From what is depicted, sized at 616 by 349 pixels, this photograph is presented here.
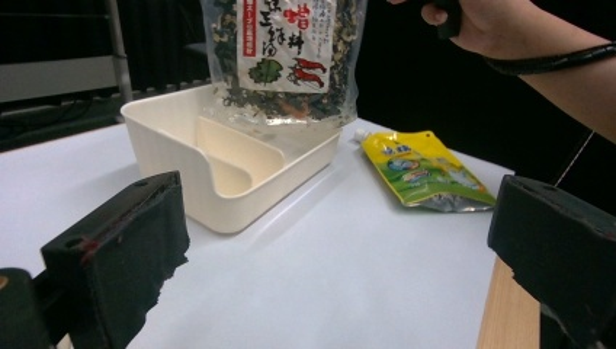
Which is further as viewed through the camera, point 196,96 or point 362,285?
point 196,96

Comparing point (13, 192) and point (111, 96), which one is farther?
point (111, 96)

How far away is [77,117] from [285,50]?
1978 millimetres

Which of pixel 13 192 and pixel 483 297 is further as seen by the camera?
pixel 13 192

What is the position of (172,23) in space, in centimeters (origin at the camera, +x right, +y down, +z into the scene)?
(-77.6, -86.1, 178.8)

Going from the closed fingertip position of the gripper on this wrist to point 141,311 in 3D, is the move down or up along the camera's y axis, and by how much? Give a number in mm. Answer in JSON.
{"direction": "down", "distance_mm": 22}

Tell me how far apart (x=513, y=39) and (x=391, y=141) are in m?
0.224

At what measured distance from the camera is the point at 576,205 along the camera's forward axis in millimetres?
69

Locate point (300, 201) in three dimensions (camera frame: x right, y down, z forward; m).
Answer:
(-0.009, 0.030, 0.358)

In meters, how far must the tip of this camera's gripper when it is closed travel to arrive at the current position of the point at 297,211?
0.232

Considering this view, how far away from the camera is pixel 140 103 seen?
30.2 cm

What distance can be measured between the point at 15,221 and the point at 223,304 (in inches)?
8.14

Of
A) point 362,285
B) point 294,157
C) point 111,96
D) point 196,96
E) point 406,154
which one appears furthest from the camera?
point 111,96

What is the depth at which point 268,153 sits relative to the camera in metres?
0.326

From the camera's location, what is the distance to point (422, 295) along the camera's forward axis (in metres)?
0.266

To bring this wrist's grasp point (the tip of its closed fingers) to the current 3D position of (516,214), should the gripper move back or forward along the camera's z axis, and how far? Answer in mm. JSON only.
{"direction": "back", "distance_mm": 35}

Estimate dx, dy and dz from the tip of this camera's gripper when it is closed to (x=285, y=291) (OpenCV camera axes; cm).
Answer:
(-2.8, 8.6, 13.8)

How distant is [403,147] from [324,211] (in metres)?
0.197

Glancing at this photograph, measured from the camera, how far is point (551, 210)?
2.74 inches

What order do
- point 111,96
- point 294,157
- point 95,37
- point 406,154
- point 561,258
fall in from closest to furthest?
point 561,258 < point 294,157 < point 406,154 < point 95,37 < point 111,96

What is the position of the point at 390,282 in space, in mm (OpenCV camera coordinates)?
(71, 94, 273)

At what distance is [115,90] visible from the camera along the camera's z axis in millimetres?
2007

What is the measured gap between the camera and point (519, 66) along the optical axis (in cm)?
30.4

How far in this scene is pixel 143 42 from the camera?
68.15 inches

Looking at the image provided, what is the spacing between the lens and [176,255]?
81 mm

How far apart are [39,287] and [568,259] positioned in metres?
0.101

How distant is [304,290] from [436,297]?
0.370 feet
